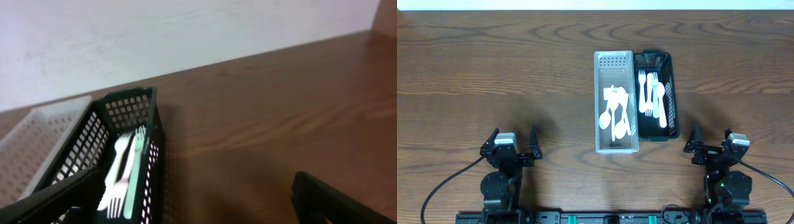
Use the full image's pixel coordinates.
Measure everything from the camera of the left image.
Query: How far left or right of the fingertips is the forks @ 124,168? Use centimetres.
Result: Looks like 11.0 centimetres to the left.
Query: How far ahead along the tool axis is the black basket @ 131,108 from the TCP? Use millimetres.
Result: About 262 millimetres, forward only.
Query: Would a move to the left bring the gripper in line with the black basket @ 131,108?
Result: Yes.
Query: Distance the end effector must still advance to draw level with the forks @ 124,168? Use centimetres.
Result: That'd be 16.9 centimetres.
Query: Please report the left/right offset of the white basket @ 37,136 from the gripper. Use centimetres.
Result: Looks like 28.6 centimetres to the left.
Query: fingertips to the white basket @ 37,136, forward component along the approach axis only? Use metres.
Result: The white basket @ 37,136 is 0.230 metres ahead.
